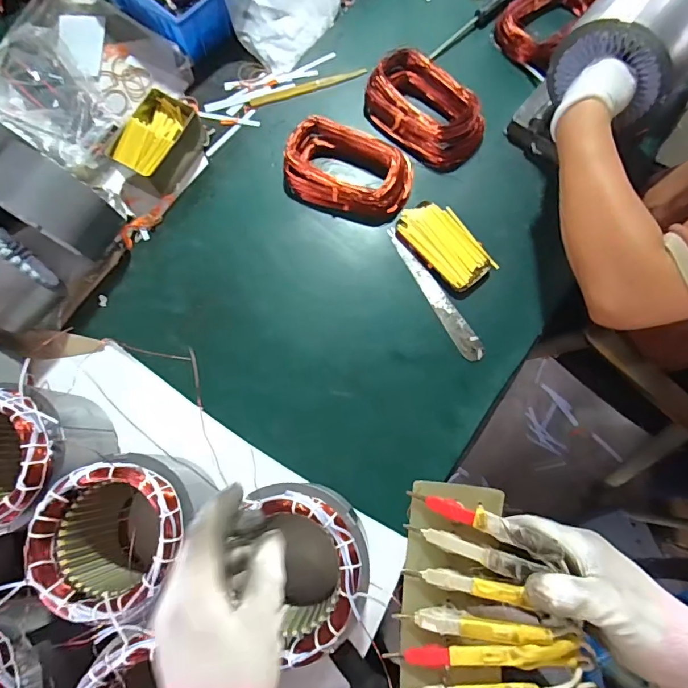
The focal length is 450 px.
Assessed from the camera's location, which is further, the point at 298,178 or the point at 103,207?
the point at 298,178

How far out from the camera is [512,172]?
2.282 ft

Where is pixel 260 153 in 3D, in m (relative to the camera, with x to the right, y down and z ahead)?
(-0.133, -0.304, 0.710)

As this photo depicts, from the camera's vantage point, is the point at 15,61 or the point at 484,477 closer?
the point at 15,61

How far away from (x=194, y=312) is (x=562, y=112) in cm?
55.3

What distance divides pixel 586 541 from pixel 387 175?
1.778ft

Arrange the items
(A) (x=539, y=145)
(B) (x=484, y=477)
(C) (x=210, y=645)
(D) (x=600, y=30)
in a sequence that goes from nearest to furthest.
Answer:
(C) (x=210, y=645) → (D) (x=600, y=30) → (A) (x=539, y=145) → (B) (x=484, y=477)

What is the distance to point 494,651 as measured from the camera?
0.294 metres

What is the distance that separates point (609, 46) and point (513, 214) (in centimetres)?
22.4

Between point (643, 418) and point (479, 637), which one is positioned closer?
point (479, 637)

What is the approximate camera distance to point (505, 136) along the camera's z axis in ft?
2.359

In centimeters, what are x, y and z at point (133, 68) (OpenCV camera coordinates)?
(-35.2, -46.1, 74.6)

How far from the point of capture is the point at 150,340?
2.047 ft

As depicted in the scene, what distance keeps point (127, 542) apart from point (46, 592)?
0.154 meters

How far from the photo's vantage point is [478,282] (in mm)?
644

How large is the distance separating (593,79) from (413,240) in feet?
0.983

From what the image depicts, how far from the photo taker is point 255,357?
0.636m

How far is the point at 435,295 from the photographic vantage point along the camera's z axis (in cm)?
63.7

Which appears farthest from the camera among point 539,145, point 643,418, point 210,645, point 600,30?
point 643,418

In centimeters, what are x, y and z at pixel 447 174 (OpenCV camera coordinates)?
(16.1, -26.4, 69.6)

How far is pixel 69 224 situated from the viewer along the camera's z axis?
1.831 feet

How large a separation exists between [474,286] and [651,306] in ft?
0.716

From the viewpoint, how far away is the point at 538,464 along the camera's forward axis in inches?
49.99
